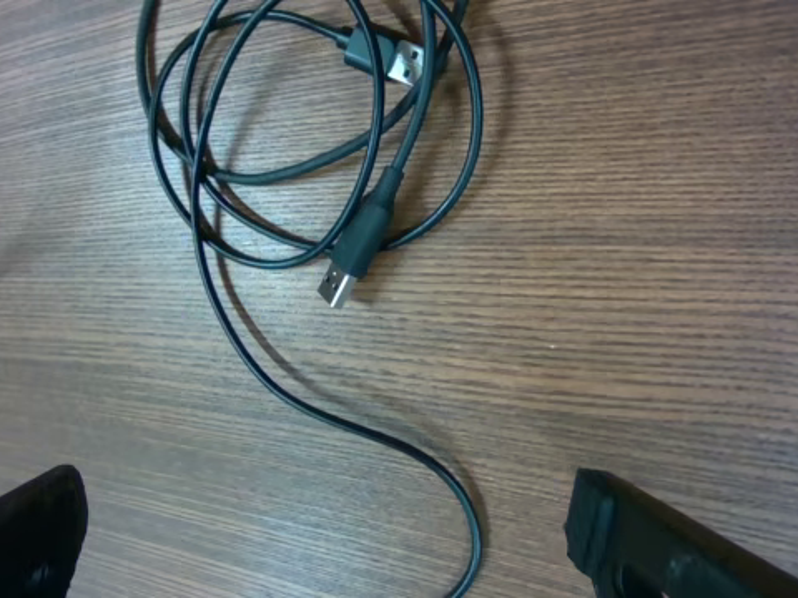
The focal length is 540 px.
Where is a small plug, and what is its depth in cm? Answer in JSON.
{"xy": [361, 241], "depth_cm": 17.3}
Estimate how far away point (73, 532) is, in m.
0.09
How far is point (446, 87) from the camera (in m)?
0.17
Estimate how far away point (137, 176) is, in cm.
22.9
